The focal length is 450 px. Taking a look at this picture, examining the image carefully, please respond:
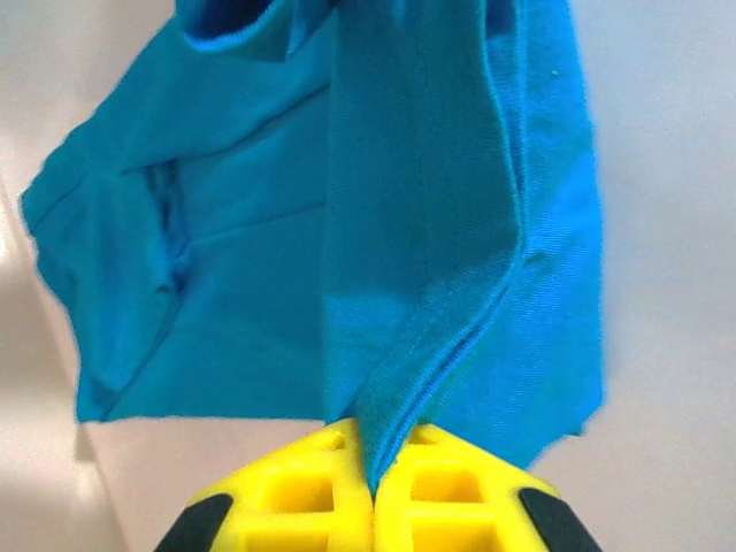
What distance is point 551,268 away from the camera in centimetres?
13.9

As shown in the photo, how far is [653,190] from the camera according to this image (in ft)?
0.48

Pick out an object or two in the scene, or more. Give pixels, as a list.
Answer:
- blue t-shirt (437, 230)

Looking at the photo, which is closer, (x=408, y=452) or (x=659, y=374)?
(x=408, y=452)

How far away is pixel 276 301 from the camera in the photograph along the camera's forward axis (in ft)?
0.85

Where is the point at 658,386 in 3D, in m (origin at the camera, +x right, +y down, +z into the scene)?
(0.102, 0.039, 0.158)

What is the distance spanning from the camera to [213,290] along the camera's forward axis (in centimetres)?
29.0

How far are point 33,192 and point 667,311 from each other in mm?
469

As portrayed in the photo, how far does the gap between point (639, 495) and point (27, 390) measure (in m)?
0.58

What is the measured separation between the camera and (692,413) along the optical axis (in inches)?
6.03

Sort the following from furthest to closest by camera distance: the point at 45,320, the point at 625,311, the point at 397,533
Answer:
the point at 45,320 → the point at 625,311 → the point at 397,533

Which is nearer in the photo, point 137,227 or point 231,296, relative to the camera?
point 231,296

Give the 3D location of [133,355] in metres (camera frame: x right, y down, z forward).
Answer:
(-0.188, 0.064, 0.359)

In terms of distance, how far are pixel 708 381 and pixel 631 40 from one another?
11.3 cm

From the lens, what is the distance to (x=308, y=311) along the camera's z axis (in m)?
0.24

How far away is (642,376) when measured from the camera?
0.525ft

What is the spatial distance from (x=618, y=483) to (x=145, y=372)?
1.093 feet

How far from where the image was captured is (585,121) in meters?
0.14
